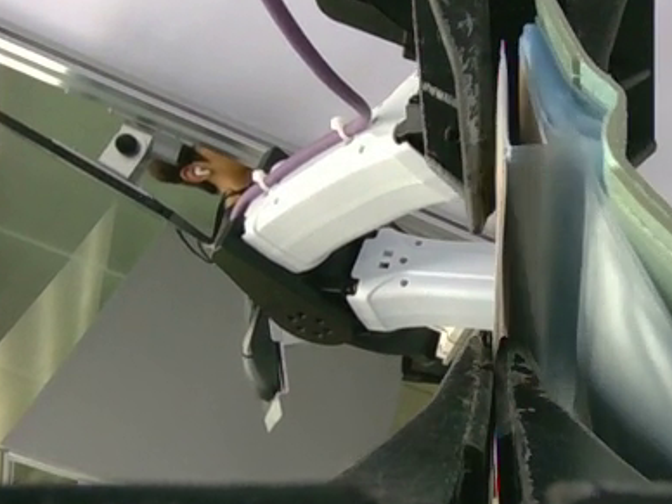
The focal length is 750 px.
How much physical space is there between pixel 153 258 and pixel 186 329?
0.990ft

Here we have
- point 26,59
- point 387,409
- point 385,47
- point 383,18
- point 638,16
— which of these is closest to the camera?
point 638,16

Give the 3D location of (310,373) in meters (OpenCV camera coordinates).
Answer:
(-0.072, 0.400, 2.545)

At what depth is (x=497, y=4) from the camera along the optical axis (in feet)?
0.70

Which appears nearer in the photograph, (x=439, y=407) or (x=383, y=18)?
(x=439, y=407)

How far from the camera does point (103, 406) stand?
2.41 m

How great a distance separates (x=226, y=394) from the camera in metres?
2.47

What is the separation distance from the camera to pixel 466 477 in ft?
0.26

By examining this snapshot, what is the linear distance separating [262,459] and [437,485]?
2.40 m

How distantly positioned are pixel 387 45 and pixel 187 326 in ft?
6.43

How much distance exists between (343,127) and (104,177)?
360mm

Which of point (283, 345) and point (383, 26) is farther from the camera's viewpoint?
point (283, 345)

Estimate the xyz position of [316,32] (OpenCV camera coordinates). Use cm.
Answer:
(-1.6, -21.4, 75.0)

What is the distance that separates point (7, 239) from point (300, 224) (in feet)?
11.50

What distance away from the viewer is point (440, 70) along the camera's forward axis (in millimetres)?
219

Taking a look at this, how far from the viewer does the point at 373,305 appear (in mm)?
533

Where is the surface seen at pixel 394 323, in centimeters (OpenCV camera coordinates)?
(4.3, 5.1, 54.0)

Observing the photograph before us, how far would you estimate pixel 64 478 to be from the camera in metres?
2.31

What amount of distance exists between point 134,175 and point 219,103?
116 millimetres

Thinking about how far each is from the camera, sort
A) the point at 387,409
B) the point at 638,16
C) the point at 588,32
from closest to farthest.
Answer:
the point at 588,32 → the point at 638,16 → the point at 387,409

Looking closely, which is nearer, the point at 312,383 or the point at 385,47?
the point at 385,47

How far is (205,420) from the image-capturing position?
2.42m

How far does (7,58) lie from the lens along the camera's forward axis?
860 millimetres
